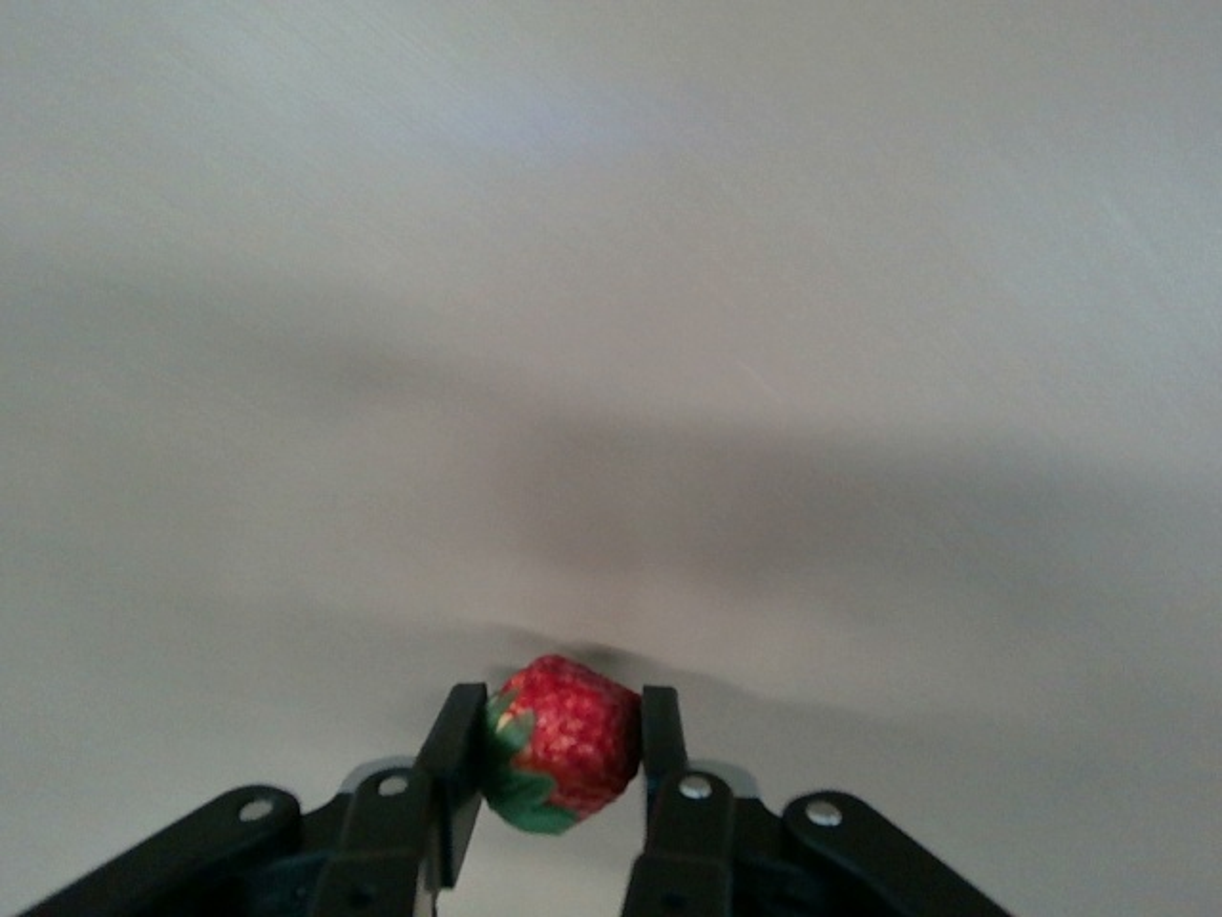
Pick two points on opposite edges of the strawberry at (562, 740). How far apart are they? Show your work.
True size ~ 3.2 cm
Opposite edges: (558, 834), (567, 660)
Apparent size = sqrt((567 - 558)**2 + (834 - 660)**2) = 174 px
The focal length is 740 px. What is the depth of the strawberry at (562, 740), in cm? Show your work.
Depth = focal length * true size / apparent size = 740 * 3.2 / 174 = 13.6 cm
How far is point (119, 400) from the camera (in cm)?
16.5
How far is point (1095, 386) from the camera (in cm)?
15.4
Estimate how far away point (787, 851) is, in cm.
10.8
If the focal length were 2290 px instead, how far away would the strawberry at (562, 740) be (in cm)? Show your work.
Depth = focal length * true size / apparent size = 2290 * 3.2 / 174 = 42.1 cm
